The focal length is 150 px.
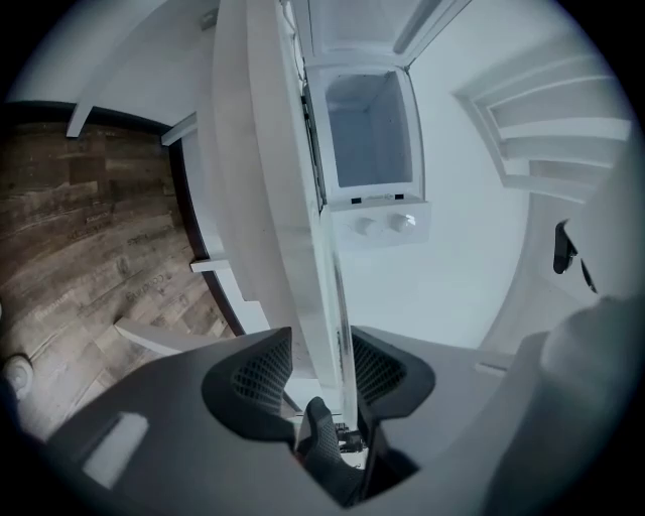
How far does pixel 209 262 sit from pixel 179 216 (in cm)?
31.2

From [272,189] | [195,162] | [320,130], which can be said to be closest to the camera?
[272,189]

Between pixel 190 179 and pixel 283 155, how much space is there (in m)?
0.921

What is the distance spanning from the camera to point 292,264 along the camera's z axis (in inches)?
3.77

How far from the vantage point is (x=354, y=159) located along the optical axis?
285 mm

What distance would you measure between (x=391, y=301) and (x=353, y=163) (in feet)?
2.470

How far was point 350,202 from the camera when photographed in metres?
0.318

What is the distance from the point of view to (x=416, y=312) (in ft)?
2.706

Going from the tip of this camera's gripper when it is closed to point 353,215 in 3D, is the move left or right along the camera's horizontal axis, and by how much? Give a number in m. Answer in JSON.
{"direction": "right", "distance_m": 0.060}

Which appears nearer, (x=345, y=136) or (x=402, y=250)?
(x=345, y=136)

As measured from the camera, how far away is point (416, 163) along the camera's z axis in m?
0.277

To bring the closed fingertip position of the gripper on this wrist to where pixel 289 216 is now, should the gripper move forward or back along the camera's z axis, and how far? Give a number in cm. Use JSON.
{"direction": "back", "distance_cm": 2.6}

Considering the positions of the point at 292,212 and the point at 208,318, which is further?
the point at 208,318

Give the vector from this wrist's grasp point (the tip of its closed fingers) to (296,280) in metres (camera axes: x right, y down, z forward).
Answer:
(-0.025, -0.035, 0.003)

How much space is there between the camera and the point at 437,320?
2.791 feet

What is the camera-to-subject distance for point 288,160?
0.073m

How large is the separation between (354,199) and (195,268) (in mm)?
908

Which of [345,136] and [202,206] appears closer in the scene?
[345,136]

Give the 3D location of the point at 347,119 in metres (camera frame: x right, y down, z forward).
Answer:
(0.056, -0.283, 0.250)

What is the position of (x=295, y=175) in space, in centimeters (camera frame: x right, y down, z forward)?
(-1.3, -4.3, 7.6)

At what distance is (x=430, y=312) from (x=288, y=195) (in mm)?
1114

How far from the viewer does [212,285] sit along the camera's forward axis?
822 mm

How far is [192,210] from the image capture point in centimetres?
66.4

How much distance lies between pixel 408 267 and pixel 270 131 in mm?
809

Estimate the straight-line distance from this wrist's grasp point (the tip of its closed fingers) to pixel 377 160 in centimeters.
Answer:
33.1

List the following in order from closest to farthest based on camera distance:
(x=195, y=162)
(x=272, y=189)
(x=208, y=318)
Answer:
(x=272, y=189)
(x=195, y=162)
(x=208, y=318)

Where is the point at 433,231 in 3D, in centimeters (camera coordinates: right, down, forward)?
(54.5, -12.0, 62.8)
